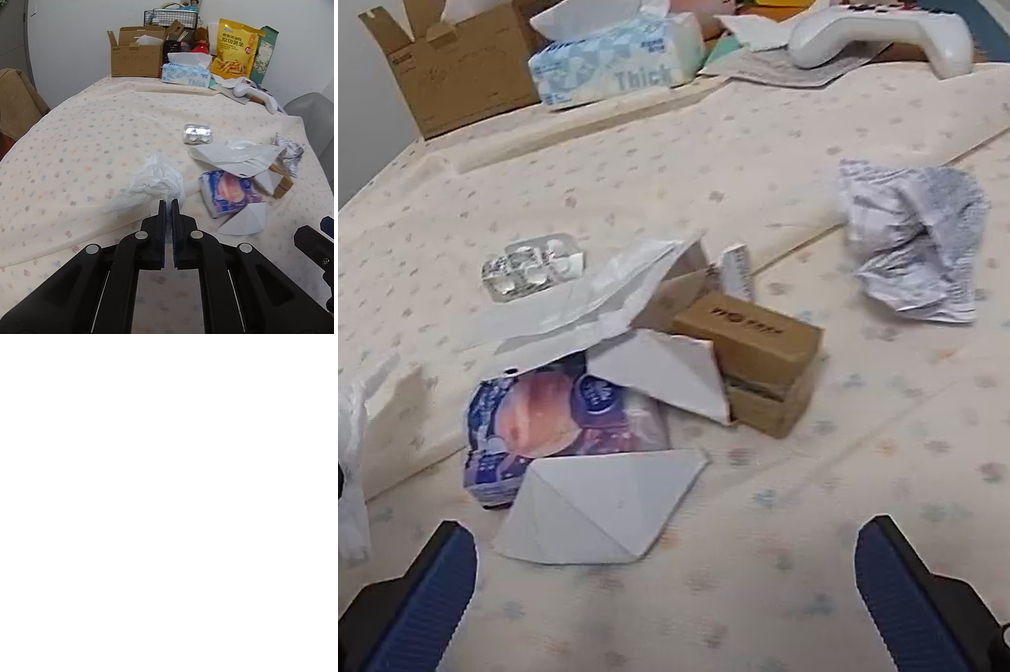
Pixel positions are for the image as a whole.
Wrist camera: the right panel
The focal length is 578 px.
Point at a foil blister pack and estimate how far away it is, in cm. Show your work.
Position in the image: (535, 270)
Edges: (483, 282), (579, 248)
Size in the image = sqrt((579 - 483)^2 + (282 - 248)^2) = 102 px
True size ≈ 5.2 cm
Distance from the camera = focal length * true size / size in the image = 578 * 5.2 / 102 = 29.5 cm
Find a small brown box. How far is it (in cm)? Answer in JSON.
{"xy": [756, 355], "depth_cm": 18.1}
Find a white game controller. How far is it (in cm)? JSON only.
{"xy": [878, 36], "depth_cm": 38.3}
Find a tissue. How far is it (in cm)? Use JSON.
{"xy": [338, 438], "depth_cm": 19.5}
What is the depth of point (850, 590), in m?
0.157
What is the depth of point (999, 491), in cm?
16.1
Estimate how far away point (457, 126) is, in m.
0.552
